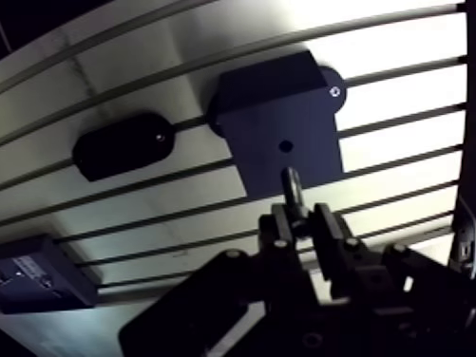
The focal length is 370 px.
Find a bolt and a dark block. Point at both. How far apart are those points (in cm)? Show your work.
Bolt: at (293, 187), depth ≈ 19.6 cm
Dark block: at (262, 123), depth ≈ 23.5 cm
Gap across the image ≈ 4.3 cm
Depth gap = 23.5 - 19.6 = 3.9 cm
Total distance = √(gap across the image² + depth gap²) = √(4.3² + 3.9²) = 5.8 cm
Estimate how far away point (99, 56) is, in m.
0.27
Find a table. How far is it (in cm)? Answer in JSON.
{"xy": [394, 44], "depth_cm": 26.4}
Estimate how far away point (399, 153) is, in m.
0.34
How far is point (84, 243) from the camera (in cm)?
41.9
